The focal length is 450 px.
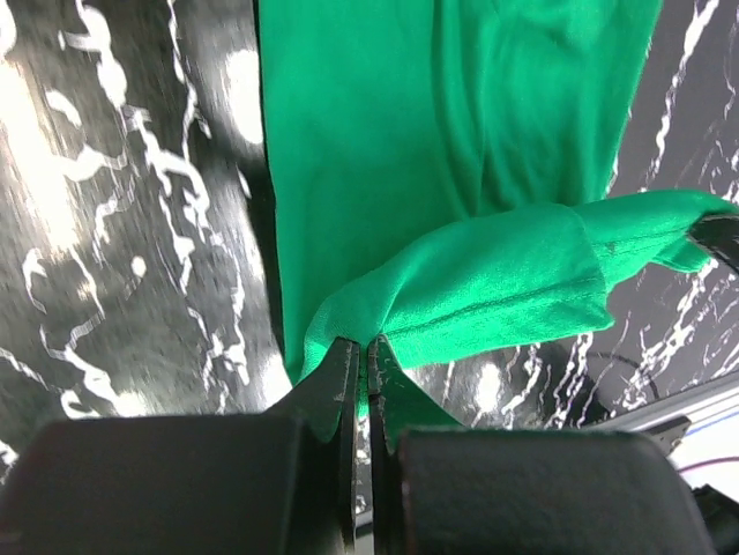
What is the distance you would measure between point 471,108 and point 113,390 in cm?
22.6

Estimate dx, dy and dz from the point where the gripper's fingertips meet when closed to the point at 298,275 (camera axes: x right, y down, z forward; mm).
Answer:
(-35, -22, 78)

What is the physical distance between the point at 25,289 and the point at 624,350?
44.2cm

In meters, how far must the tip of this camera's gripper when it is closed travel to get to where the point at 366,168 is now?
0.097

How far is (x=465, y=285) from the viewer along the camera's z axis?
5.83 inches

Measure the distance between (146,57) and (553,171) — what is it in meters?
0.209

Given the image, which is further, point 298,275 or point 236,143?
point 298,275

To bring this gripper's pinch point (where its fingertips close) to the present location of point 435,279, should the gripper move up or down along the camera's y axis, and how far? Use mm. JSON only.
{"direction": "up", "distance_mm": 20}

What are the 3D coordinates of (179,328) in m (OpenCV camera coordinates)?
(-0.095, 0.023, 0.223)

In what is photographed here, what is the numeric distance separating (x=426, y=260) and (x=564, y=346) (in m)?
0.263

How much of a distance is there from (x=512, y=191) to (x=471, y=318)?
11.9 centimetres

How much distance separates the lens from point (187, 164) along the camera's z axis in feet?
0.608

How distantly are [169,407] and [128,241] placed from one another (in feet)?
0.333

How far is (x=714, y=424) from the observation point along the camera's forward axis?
1.35 inches

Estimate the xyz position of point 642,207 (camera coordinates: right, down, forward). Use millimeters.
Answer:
(117, -32, 193)

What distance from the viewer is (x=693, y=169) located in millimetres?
315

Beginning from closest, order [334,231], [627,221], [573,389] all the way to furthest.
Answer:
[627,221] → [334,231] → [573,389]

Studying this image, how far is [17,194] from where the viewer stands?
0.167 m

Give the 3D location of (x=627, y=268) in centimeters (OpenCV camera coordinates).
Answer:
(11.4, -0.6, 19.9)

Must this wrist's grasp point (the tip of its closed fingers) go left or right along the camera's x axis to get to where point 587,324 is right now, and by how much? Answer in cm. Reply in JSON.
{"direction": "right", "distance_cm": 8.7}

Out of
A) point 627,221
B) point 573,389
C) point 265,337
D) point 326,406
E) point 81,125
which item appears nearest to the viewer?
point 326,406

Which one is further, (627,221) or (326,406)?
(627,221)

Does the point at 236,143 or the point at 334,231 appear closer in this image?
the point at 236,143

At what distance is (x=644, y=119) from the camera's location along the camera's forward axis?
27.2cm

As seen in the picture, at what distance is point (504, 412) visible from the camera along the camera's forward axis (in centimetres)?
38.3

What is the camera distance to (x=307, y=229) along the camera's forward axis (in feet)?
0.713

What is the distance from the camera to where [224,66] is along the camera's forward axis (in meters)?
0.172
